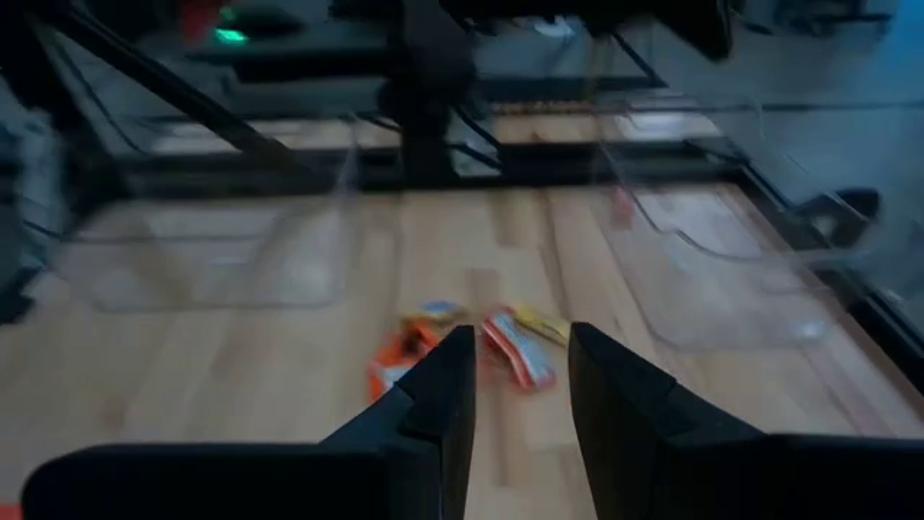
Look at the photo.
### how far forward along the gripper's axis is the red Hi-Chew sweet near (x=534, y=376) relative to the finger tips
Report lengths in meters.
0.191 m

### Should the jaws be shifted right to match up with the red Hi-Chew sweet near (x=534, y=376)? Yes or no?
yes

